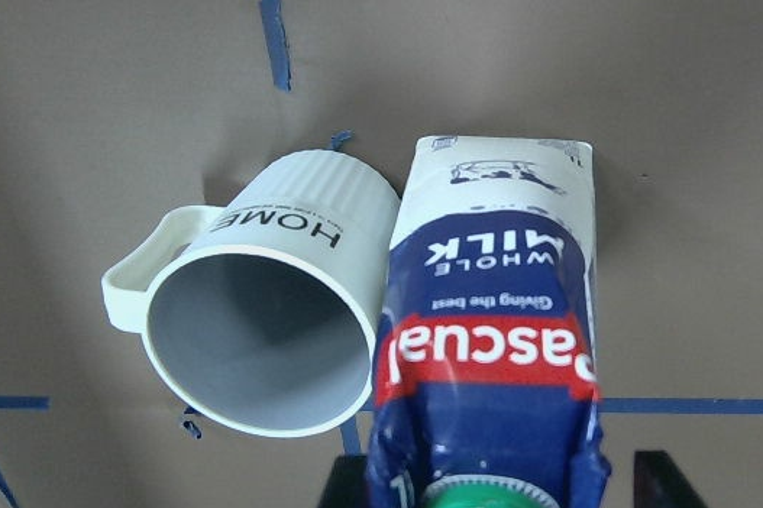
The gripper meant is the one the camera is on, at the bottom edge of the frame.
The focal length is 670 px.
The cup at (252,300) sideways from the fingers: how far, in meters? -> The lateral shift required before the jaws line up with the cup at (252,300) is 0.101 meters left.
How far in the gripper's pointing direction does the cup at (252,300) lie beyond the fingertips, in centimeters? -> The forward distance from the fingertips along the tool axis to the cup at (252,300) is 14.3 centimeters.
